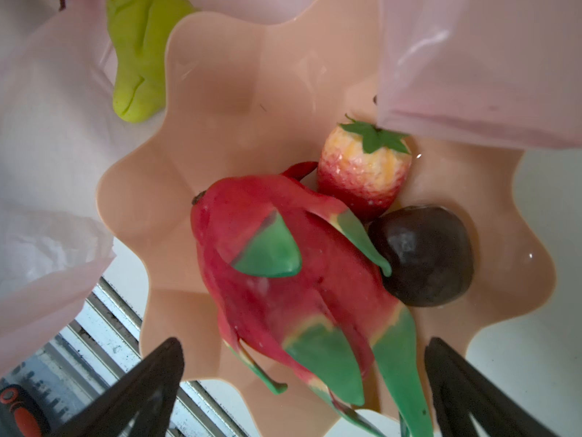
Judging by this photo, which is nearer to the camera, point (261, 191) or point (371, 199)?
point (261, 191)

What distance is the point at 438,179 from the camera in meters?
0.159

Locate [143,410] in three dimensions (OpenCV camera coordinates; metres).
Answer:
(-0.048, 0.059, 0.084)

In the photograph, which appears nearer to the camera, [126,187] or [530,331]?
[126,187]

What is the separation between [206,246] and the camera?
11.7cm

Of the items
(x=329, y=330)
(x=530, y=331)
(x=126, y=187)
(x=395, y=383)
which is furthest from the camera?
(x=530, y=331)

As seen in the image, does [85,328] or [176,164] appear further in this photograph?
[85,328]

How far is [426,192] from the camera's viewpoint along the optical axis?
0.164 m

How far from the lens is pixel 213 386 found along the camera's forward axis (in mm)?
229

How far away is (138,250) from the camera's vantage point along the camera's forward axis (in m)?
0.165

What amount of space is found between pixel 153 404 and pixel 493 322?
0.182m

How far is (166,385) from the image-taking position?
0.293 ft

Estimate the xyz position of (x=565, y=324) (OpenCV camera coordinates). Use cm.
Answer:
(23.2, 8.4, 19.8)

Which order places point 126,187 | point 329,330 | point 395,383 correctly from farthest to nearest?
point 126,187
point 395,383
point 329,330

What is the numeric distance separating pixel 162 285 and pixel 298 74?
0.522 ft

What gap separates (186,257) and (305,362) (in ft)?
0.396

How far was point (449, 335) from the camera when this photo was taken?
0.160 m

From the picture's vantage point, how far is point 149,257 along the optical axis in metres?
0.170

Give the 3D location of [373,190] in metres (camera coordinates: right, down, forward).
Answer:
(0.049, -0.015, 0.141)

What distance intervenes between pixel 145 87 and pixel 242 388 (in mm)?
192

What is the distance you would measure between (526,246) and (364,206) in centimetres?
9.4

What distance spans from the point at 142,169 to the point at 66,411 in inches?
9.46

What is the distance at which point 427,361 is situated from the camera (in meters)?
0.098
